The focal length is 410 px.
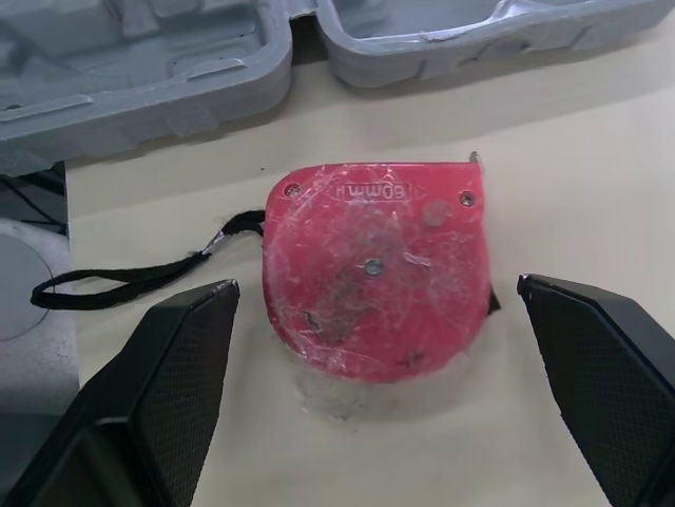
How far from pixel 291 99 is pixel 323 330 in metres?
0.074

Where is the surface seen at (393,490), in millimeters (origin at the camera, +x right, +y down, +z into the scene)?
(13, 57, 98)

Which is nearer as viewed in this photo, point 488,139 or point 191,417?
point 191,417

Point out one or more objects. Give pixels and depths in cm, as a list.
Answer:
- red tape measure (374, 265): 9.8 cm

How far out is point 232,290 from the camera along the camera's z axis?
9.9 centimetres

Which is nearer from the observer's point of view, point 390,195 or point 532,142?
point 390,195

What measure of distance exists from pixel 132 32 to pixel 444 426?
151 millimetres

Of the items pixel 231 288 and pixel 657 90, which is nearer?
pixel 231 288

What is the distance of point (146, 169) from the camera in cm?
12.2

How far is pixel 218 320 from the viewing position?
0.284ft

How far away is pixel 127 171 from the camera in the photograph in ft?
0.400

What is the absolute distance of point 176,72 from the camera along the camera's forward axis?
0.429 ft

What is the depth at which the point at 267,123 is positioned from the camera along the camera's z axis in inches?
4.99

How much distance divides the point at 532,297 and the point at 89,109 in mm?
121

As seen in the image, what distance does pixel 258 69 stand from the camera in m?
0.111

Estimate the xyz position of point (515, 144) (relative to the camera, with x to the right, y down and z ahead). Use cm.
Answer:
(5.3, -3.2, 12.3)

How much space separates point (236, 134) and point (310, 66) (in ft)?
0.109

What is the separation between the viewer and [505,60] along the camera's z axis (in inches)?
5.18
